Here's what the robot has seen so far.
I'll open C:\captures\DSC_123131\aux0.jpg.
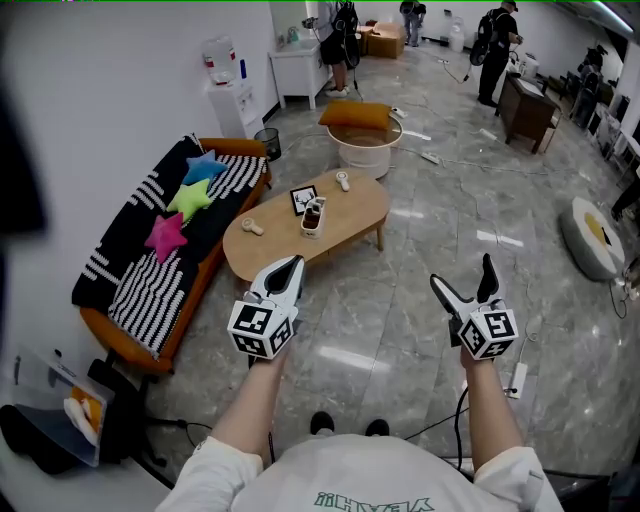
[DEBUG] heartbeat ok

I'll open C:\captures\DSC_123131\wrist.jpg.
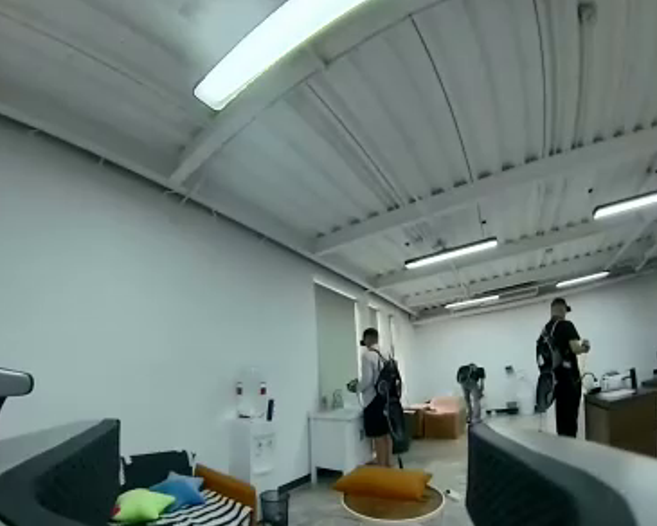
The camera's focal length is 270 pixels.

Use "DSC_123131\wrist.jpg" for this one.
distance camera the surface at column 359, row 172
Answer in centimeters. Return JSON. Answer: {"answer_cm": 247}
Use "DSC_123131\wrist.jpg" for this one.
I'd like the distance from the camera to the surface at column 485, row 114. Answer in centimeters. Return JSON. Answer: {"answer_cm": 190}
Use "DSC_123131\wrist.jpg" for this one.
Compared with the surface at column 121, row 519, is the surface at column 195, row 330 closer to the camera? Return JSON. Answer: {"answer": false}
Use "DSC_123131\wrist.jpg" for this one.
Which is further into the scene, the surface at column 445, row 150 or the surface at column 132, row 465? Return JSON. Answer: {"answer": "surface at column 445, row 150"}
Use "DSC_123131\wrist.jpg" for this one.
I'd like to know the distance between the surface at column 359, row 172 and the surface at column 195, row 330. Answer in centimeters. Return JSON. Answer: {"answer_cm": 197}
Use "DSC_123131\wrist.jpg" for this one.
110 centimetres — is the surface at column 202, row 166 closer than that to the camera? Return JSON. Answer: {"answer": false}
